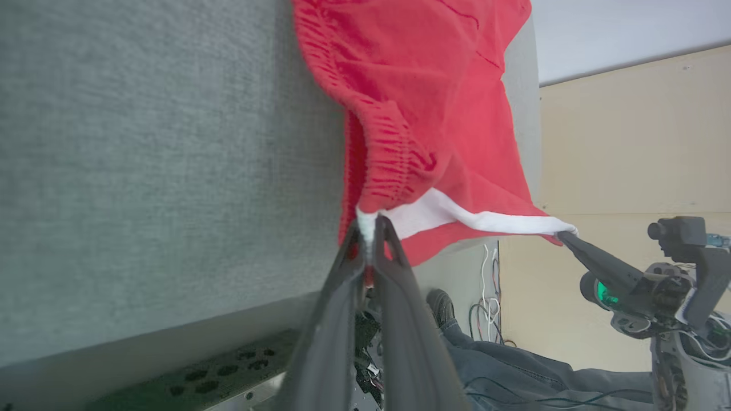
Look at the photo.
The depth of point (661, 119) is 92.0 cm.
Checking point (201, 128) against point (100, 83), the farther from the camera turns out to be point (201, 128).
A straight line from point (114, 176) to point (201, 128) would be 3.2 cm long.
The range from the camera to point (114, 176) is 8.2 cm.
